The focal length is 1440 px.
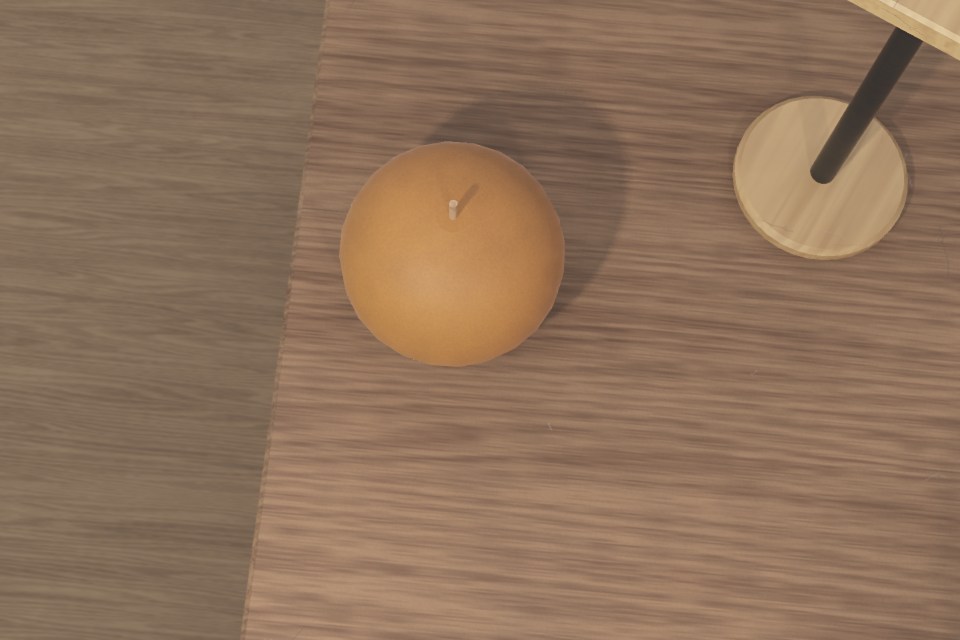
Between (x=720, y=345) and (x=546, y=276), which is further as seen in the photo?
(x=720, y=345)

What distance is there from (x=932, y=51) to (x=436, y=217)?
8.59 inches

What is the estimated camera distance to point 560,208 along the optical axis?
0.515 m

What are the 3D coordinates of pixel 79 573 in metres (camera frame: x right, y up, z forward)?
(-0.310, -0.196, 1.115)

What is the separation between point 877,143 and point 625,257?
10.0 centimetres

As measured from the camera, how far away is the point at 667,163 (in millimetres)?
521

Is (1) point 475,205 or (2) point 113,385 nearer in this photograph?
(1) point 475,205

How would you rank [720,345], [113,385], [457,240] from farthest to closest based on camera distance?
[113,385]
[720,345]
[457,240]

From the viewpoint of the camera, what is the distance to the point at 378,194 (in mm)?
451

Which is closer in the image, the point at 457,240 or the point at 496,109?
the point at 457,240

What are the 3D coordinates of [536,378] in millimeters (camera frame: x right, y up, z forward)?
(19, -20, 496)

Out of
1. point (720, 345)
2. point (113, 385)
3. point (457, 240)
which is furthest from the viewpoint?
point (113, 385)

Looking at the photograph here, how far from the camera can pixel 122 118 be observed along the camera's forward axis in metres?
1.233

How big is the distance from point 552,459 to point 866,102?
15.5 cm

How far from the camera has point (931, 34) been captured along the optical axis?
33.7 centimetres

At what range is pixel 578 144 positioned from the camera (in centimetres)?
52.3

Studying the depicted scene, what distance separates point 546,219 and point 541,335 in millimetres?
59

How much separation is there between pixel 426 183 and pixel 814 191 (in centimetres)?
15.0

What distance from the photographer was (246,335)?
3.861ft

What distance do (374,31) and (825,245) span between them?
182 mm

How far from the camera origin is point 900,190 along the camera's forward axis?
0.512 metres

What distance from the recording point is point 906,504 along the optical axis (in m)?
0.486

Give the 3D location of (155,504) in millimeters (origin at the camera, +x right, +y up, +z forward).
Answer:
(-255, -145, 1133)
